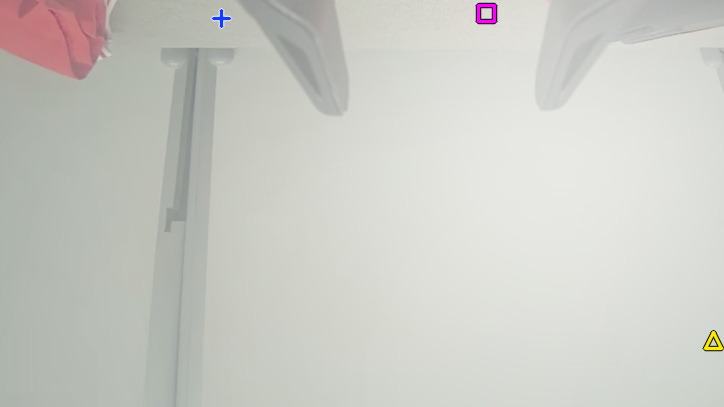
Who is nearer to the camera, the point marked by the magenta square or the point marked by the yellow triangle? The point marked by the magenta square.
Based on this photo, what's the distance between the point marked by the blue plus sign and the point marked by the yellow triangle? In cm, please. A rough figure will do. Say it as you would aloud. Eighty-four centimetres.
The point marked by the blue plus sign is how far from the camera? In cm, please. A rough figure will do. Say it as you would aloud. Forty-three centimetres.
